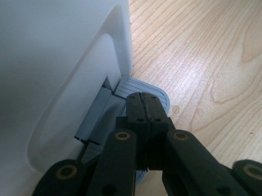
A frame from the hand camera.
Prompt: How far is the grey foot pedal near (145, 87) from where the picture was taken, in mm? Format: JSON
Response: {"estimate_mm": 122}

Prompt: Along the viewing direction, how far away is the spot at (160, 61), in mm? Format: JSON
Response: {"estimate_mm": 148}

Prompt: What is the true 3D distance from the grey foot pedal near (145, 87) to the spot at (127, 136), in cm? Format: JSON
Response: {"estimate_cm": 5.8}

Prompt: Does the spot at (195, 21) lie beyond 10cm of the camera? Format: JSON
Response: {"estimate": true}

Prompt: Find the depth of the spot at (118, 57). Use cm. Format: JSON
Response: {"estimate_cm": 10.6}

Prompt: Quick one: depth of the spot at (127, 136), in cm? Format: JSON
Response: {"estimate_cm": 7.0}

